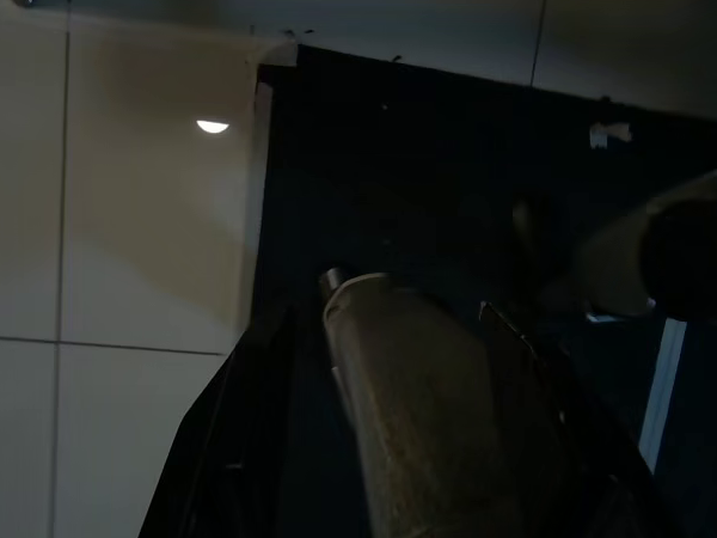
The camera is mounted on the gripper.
I want to know how far pixel (237,91) is from pixel (263,130). Give it in inches. 2.1
What's the depth to pixel (433,474), in inches? 4.6
How far away does pixel (237,91) sit from the point where this was shot, in inches? 22.3
